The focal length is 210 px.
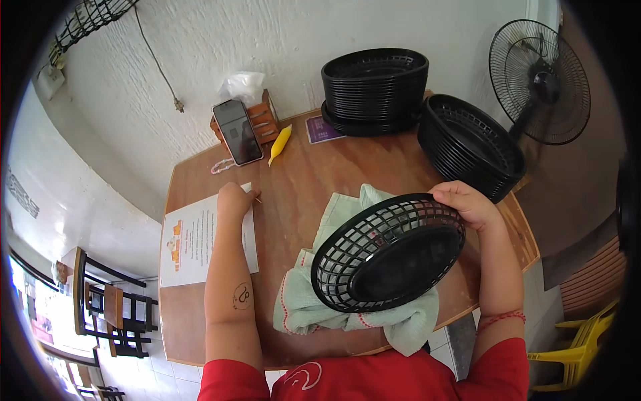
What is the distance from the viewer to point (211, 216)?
431 millimetres

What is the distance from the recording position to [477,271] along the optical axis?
0.911ft

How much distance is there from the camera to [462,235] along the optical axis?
21.8 cm

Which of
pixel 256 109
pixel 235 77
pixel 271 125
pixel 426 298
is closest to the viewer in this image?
pixel 426 298

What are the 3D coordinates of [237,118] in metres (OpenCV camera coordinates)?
(-0.188, -0.195, 0.412)

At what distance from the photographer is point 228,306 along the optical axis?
0.259 metres

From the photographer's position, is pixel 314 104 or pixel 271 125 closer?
pixel 271 125

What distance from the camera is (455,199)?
22.7cm

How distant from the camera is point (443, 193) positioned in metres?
0.232

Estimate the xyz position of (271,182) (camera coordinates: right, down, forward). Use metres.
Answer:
(-0.107, -0.048, 0.444)

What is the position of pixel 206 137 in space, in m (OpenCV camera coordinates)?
(-0.343, -0.198, 0.524)

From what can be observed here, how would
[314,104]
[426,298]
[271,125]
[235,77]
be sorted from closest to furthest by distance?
[426,298], [235,77], [271,125], [314,104]

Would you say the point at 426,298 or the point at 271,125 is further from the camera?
the point at 271,125

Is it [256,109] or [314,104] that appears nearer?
[256,109]

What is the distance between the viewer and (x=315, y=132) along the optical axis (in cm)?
49.1

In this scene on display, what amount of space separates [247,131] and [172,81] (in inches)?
9.94

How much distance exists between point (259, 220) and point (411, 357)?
1.208 ft

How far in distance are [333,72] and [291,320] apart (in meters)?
0.482

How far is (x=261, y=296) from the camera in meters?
0.327

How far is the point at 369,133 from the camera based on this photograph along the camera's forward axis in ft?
1.500

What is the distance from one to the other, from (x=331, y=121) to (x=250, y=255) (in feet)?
1.147

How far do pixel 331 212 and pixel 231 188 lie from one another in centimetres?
19.4

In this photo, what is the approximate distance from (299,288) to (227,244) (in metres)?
0.134
